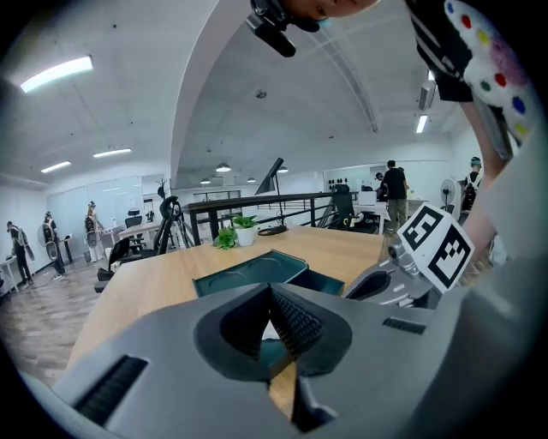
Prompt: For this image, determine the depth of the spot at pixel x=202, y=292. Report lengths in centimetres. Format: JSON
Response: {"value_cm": 22.6}

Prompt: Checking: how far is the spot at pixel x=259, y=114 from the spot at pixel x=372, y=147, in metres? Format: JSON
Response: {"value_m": 4.567}

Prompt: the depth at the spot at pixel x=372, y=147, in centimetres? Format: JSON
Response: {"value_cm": 415.1}

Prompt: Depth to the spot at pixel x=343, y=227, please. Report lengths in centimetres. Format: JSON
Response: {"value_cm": 196.4}

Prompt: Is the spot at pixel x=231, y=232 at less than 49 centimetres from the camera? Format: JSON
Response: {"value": false}

